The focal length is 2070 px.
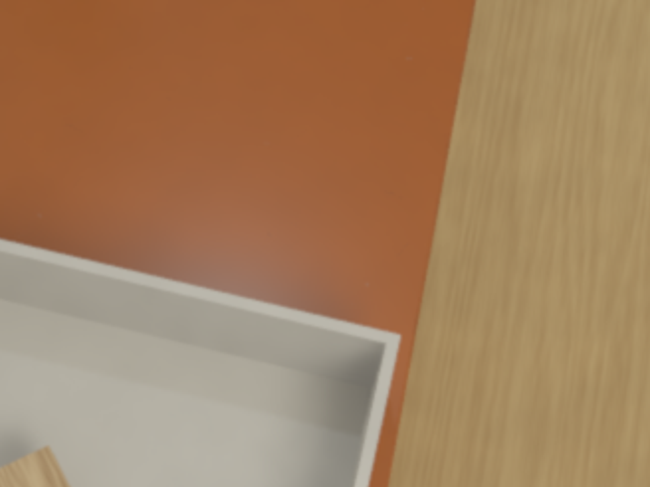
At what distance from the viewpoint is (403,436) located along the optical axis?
2.100 meters

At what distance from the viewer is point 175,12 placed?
1.391m

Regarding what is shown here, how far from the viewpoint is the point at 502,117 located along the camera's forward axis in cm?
227.2

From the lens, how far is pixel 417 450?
2095mm

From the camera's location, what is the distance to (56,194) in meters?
1.324

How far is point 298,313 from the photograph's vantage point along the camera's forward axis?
1.222 meters

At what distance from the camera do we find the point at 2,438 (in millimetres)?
1247

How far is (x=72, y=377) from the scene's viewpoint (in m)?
1.268
